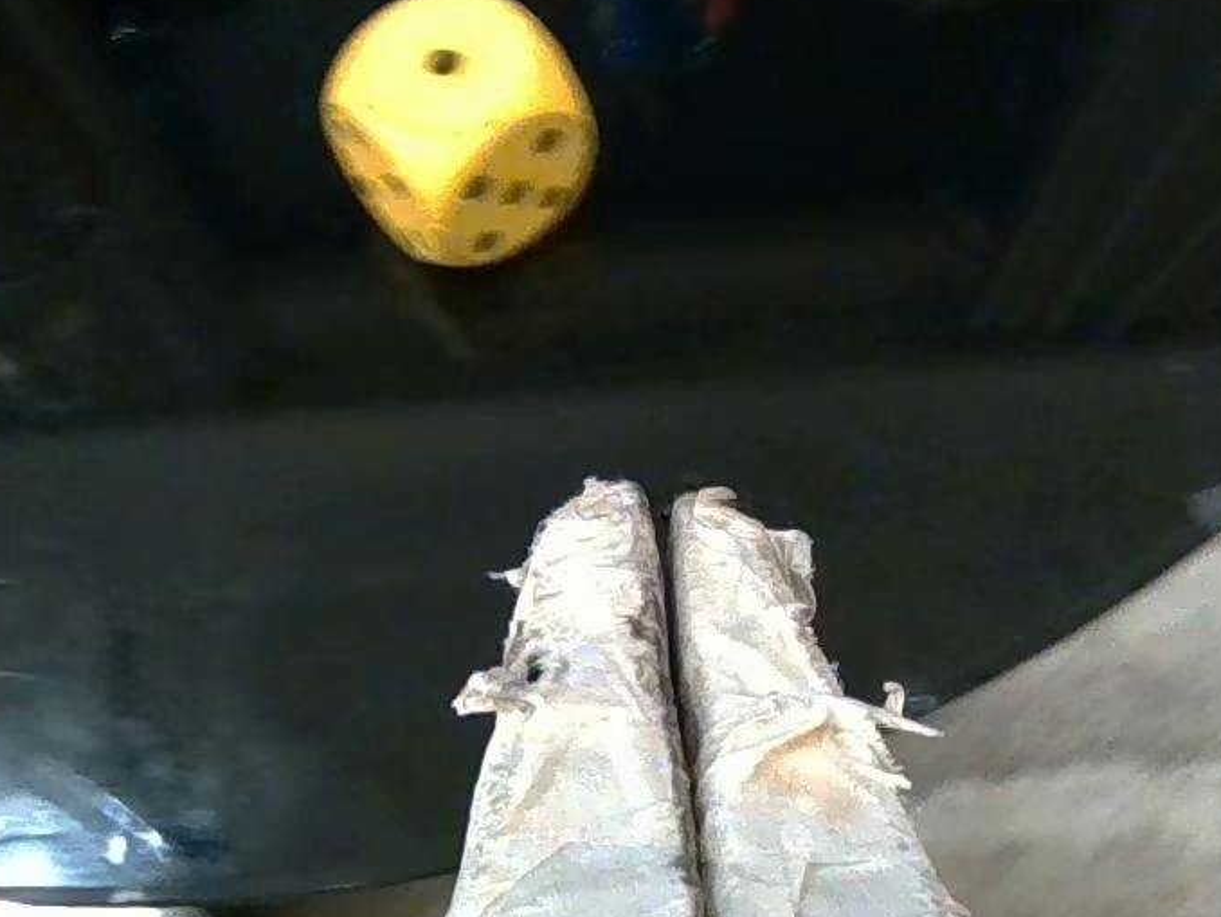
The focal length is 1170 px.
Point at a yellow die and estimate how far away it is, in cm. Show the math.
Pixel: (460, 130)
Endpoints: (353, 188), (566, 60)
Apparent span = sqrt((566 - 353)^2 + (188 - 60)^2) = 249 px
Actual span: about 6.2 cm
Depth = focal length * actual span / apparent span = 1170 * 6.2 / 249 = 29.1 cm
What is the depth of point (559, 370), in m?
0.303
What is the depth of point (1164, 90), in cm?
31.6
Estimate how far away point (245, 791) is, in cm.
27.4
